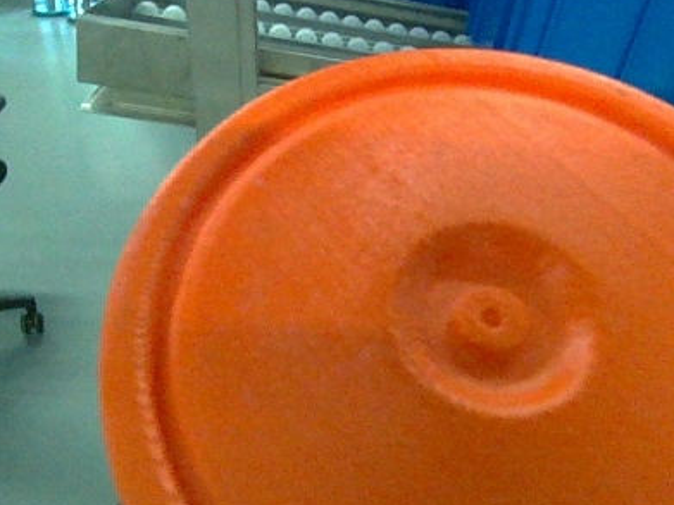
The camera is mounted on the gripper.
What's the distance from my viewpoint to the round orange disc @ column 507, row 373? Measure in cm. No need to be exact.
around 7cm

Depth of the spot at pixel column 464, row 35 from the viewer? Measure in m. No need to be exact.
around 1.11m

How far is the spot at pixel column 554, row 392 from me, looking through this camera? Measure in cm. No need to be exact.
around 7cm

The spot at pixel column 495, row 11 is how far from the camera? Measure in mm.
around 903mm

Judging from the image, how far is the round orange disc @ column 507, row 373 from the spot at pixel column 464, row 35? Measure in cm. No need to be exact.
around 111cm

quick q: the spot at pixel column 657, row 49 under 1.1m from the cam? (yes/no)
yes

